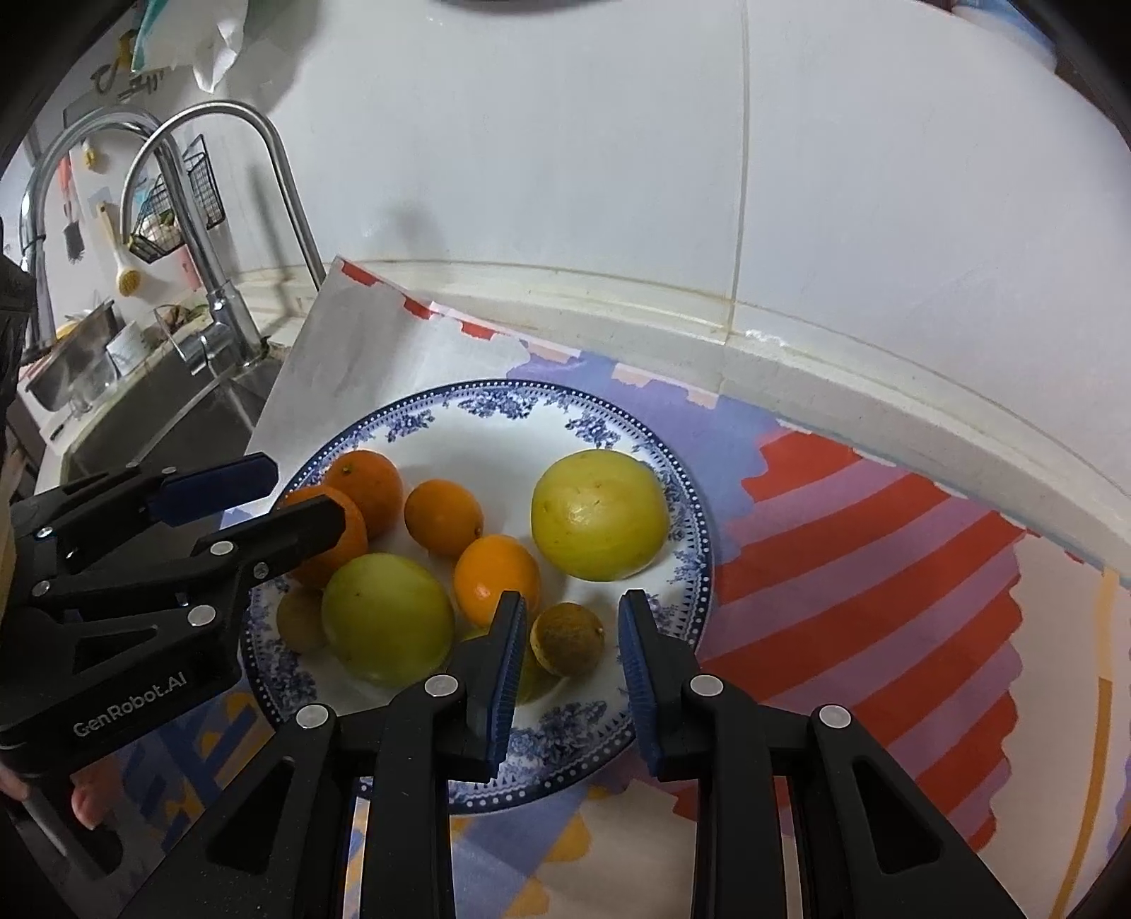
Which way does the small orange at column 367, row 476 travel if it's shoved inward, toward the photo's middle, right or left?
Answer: Right
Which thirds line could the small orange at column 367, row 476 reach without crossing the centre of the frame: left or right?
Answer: Left
